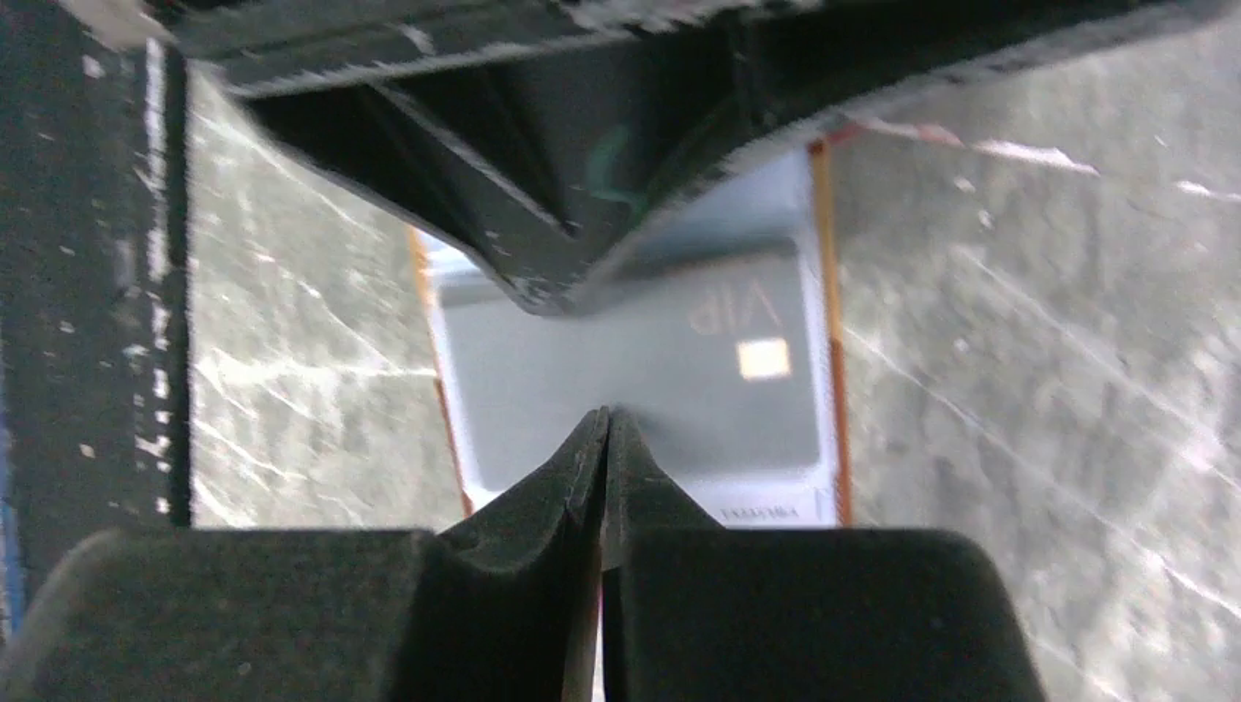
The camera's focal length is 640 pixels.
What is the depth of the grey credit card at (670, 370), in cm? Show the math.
Actual span ≈ 8.6 cm
Opposite edges: (456, 394), (808, 356)
Span in pixels = √((808 - 456)² + (394 - 356)²) = 354 px
Depth = focal length × actual span / span in pixels = 640 × 8.6 / 354 = 15.5 cm
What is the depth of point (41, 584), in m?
0.222
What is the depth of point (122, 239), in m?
0.181
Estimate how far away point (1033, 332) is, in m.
0.143
